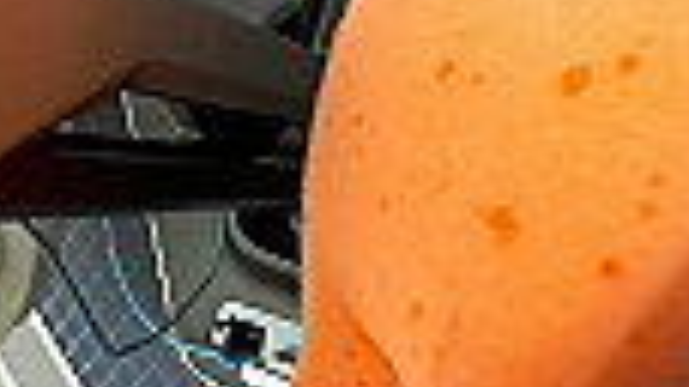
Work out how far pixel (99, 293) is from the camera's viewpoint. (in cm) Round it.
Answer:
Approx. 99 cm.
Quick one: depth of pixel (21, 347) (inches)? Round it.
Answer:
Approx. 42 in.
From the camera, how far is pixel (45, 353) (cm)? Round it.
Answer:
Approx. 108 cm.
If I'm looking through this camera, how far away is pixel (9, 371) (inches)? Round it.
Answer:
Approx. 40 in.
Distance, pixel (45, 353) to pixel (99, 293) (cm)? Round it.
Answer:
Approx. 21 cm.
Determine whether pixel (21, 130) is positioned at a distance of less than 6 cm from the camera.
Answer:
No.
